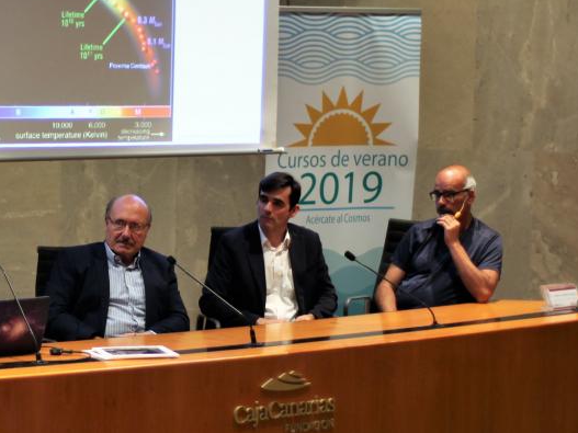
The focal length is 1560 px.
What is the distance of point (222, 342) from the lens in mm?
5071

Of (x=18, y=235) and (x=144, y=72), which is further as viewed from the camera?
(x=18, y=235)

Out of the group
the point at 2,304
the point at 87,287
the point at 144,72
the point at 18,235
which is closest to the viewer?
the point at 2,304

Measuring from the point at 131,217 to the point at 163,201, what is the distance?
2595mm

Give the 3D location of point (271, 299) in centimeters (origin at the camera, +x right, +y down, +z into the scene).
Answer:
(-7, 33, 619)

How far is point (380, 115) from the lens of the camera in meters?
7.79

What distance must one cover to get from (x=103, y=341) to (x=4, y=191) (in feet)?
9.84

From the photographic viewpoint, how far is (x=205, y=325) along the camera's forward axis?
6.18 meters

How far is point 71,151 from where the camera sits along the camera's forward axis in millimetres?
6550

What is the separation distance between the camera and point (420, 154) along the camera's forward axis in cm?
838

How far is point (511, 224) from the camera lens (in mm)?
8374

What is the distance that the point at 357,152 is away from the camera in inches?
305

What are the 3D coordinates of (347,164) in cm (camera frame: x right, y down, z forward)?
(28, -25, 772)

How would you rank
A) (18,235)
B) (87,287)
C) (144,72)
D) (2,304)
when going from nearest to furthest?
(2,304) < (87,287) < (144,72) < (18,235)

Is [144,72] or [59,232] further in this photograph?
[59,232]

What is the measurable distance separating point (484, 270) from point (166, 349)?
1.74 metres

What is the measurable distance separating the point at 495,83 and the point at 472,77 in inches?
4.9

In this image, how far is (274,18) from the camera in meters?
6.97

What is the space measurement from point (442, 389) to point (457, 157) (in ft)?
10.6

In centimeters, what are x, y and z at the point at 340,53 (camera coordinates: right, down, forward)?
(25, -80, 767)

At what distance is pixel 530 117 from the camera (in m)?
8.36

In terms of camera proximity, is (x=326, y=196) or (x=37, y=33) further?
(x=326, y=196)

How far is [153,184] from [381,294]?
213 centimetres
